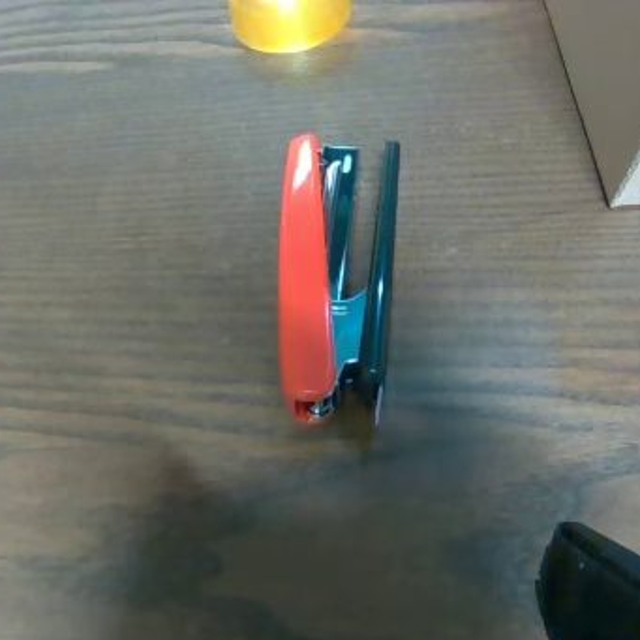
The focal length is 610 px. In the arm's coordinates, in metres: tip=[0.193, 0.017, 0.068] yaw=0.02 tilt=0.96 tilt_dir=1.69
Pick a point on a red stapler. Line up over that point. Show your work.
Red stapler: at (333, 282)
Going straight down, the gripper lands at: (287, 603)
Error right in the picture ≈ 0.018 m
Error up in the picture ≈ 0.091 m
Picture right, in the arm's axes = (cos(yaw), sin(yaw)) = (cos(0.02), sin(0.02)) = (1.000, 0.020)
Picture up, in the arm's axes = (-sin(yaw), cos(yaw)) = (-0.020, 1.000)
Move = error right × picture right + error up × picture up = 0.018 × (1.000, 0.020) + 0.091 × (-0.020, 1.000) = (0.016, 0.091) m
Goal = tip + move = (0.193, 0.017) + (0.016, 0.091) = (0.209, 0.108) m
Length of the move = √(0.016² + 0.091²) = 0.092 m
Lined up before moving (within 0.02 m)? 0.092 ≥ 0.02, so no
